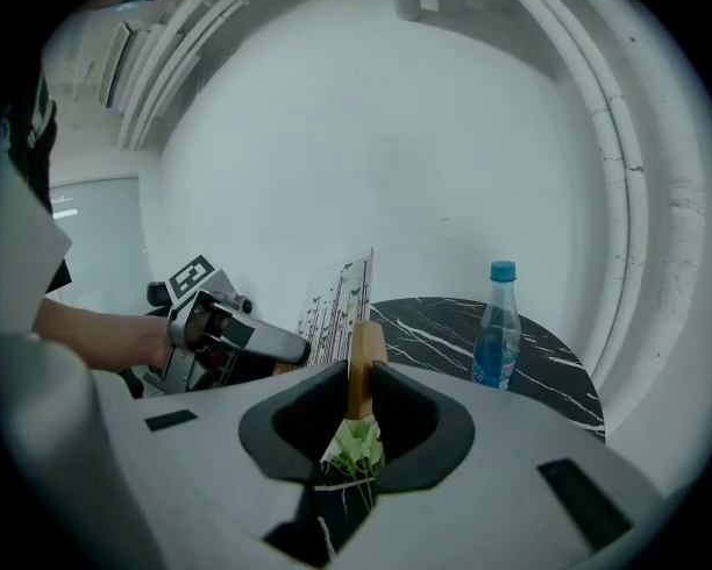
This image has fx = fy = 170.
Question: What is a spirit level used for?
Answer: A spirit level is used to check whether a surface is perfectly horizontal or vertical.

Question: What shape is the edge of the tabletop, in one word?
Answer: Curved

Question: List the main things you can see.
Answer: Gripper jaws, patterned panel, bottle, marbled table, green leaves, person's arm, white pipes

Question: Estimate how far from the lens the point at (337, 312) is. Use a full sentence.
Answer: Relative to the camera, the point at (337, 312) sits at a depth of 140 mm.

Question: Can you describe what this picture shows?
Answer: A gripper holds a wooden-coloured piece attached to a patterned panel over a dark marbled table, with a plastic bottle nearby and a person's arm with another gripper device at the left.

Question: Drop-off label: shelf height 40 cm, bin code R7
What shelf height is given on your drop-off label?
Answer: The shelf height given is 40 cm.

